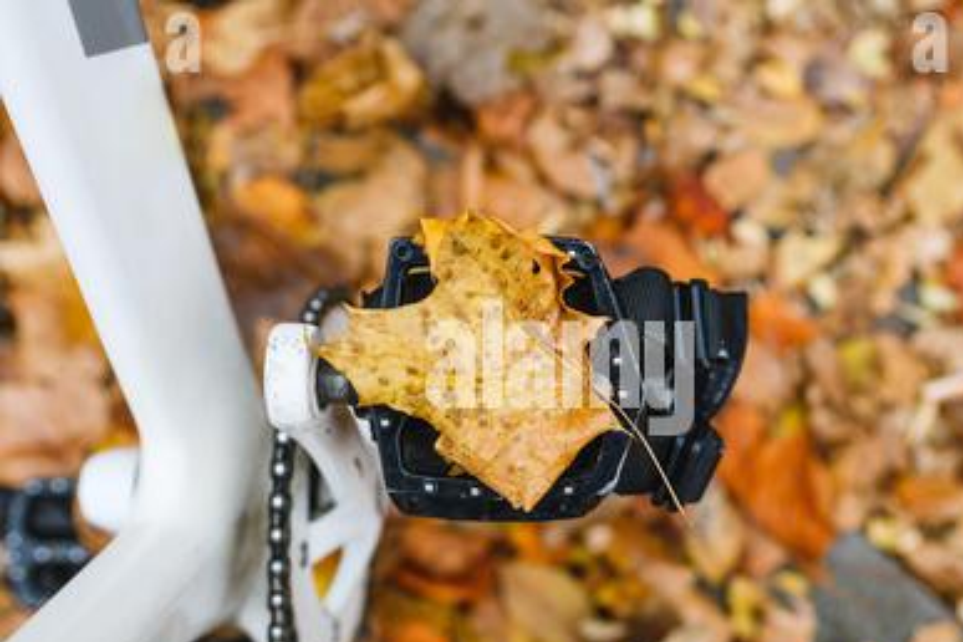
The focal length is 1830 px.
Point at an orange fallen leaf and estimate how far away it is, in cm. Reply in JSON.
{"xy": [780, 479], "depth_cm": 107.1}
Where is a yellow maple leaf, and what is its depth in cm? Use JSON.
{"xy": [479, 372], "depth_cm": 63.7}
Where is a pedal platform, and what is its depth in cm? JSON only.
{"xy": [608, 451], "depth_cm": 64.3}
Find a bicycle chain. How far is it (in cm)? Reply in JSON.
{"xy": [279, 583], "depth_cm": 72.8}
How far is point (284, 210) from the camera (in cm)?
108.0
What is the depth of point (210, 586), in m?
0.73
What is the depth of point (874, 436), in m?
1.11
